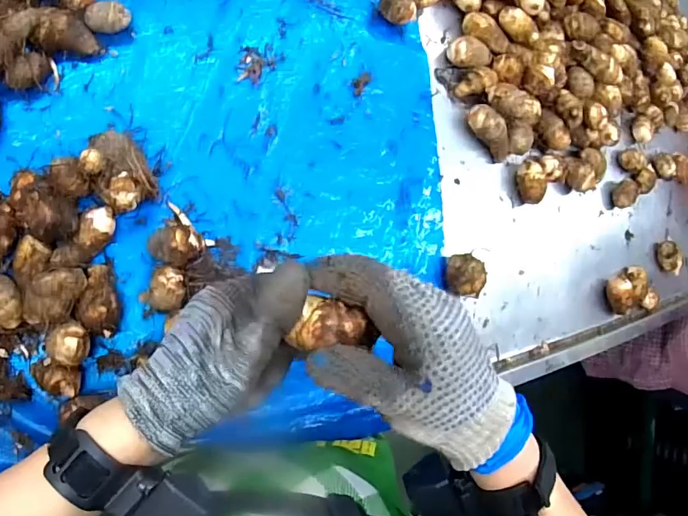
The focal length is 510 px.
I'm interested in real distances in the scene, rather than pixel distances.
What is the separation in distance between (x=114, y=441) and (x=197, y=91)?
1.153ft

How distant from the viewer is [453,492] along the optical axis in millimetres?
293

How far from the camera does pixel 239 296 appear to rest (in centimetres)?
25.7

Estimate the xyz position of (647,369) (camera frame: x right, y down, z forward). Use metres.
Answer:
(0.554, 0.170, 0.771)

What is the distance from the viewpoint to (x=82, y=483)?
0.212 metres

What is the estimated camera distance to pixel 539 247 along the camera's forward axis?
579mm

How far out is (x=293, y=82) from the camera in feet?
1.611

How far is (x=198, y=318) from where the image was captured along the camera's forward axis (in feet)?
0.809

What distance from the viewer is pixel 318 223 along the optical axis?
0.491 m

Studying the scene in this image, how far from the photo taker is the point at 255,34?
1.582 feet

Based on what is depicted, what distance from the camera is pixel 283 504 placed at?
0.968 feet

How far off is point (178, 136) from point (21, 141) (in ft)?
0.504

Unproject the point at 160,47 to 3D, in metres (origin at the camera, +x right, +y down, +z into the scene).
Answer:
(-0.171, -0.217, 0.451)

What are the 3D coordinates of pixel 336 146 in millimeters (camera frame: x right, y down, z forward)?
(-5, -113, 503)

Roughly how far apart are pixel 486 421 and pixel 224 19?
44.1 cm
